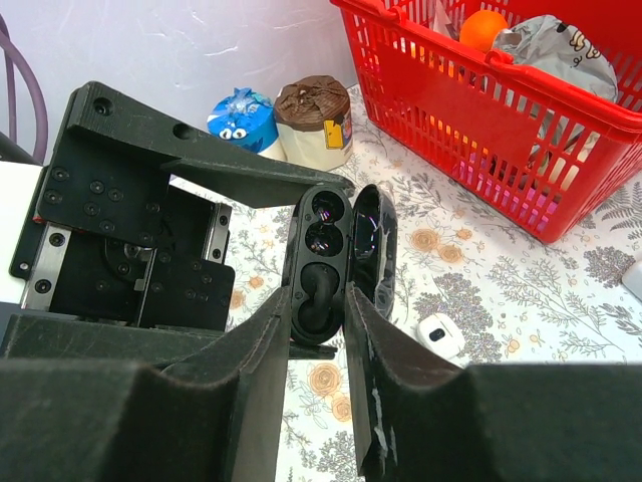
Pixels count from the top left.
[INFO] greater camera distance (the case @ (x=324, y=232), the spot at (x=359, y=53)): spot at (x=359, y=53)
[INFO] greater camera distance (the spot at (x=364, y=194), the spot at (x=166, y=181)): spot at (x=166, y=181)
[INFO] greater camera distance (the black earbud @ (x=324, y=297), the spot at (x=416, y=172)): spot at (x=416, y=172)
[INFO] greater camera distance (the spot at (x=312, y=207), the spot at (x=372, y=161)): spot at (x=372, y=161)
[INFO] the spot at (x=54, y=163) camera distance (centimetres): 16.0
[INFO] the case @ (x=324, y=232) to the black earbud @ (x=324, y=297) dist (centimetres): 2.9
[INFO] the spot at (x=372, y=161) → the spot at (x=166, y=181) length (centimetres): 51.1
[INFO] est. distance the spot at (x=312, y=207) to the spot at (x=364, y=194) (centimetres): 2.3
